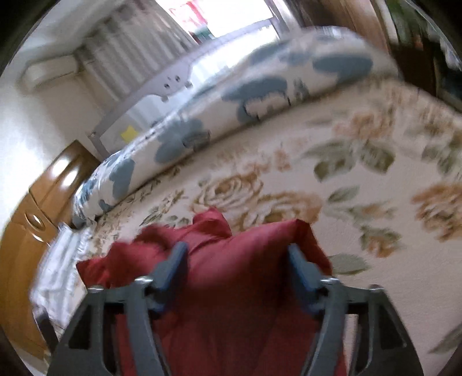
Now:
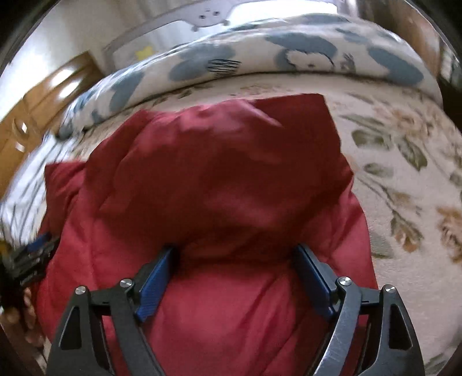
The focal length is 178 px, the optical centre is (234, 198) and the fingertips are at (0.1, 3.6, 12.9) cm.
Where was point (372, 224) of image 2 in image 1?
[342, 248]
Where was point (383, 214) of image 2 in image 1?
[352, 235]
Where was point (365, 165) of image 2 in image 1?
[329, 197]
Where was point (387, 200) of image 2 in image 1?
[355, 220]
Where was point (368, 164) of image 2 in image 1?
[331, 194]
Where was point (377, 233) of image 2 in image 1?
[348, 254]
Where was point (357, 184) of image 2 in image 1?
[322, 220]
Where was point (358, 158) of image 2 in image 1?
[322, 193]
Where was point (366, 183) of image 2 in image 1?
[331, 214]
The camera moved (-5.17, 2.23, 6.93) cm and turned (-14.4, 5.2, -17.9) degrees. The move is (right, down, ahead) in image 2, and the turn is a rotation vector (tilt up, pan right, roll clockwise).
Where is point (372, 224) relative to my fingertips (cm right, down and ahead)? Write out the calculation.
Same point in image 1: (342, 248)
Lens distortion: too large to triangulate
Estimated depth ≈ 15.4 cm
Right of the camera ≈ 15.5 cm
Down from the camera ≈ 2.9 cm
Offset = (right, down, depth) − fingertips = (15.5, 2.9, 15.4) − (0.1, 3.6, 12.9) = (15.4, -0.7, 2.5) cm
Between the fingers? no
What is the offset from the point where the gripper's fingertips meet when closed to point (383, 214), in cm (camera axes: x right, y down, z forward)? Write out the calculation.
Same point in image 1: (352, 235)
Lens distortion: too large to triangulate
Estimated depth ≈ 15.5 cm
Right of the camera ≈ 17.6 cm
Down from the camera ≈ 1.9 cm
Offset = (right, down, depth) − fingertips = (17.6, 1.9, 15.5) − (0.1, 3.6, 12.9) = (17.5, -1.7, 2.6) cm
Between the fingers? no
